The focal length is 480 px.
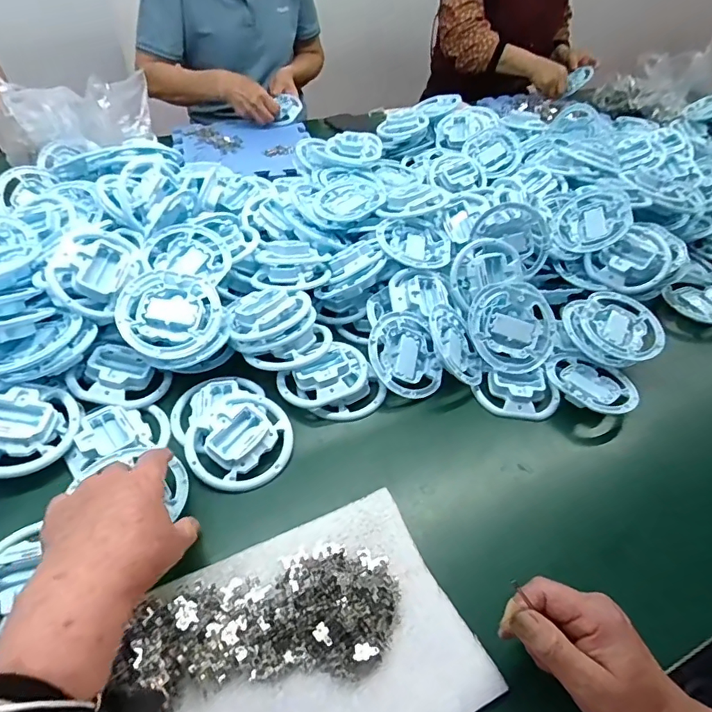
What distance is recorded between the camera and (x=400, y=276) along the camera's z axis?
63.7cm

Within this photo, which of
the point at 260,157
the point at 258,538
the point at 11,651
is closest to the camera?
the point at 11,651

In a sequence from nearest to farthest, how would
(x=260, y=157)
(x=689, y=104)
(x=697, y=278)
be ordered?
(x=697, y=278)
(x=260, y=157)
(x=689, y=104)

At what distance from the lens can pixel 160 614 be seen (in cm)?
36.9

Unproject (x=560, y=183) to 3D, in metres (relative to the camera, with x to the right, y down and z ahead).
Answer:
(0.328, -0.275, 0.764)

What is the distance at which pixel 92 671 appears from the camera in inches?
10.04

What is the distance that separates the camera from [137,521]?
0.330 metres

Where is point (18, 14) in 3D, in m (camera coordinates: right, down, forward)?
(-1.109, -1.122, 1.637)

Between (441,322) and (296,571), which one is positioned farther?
(441,322)

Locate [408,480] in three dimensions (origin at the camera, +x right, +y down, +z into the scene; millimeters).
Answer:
(55, 129, 495)

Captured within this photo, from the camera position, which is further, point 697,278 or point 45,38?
point 45,38

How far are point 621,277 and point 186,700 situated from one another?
66.6 centimetres

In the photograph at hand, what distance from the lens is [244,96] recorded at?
1093 millimetres

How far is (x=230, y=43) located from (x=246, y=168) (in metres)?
0.465

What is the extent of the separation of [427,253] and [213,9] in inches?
37.33

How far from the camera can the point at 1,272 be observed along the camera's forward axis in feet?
1.943

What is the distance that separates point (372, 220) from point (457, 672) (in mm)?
588

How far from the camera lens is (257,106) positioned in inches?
43.23

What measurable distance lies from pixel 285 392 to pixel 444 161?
0.603 metres

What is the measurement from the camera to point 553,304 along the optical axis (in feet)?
2.172

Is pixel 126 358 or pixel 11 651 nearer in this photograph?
pixel 11 651

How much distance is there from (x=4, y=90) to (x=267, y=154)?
456 mm

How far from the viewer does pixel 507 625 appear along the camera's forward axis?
1.089ft
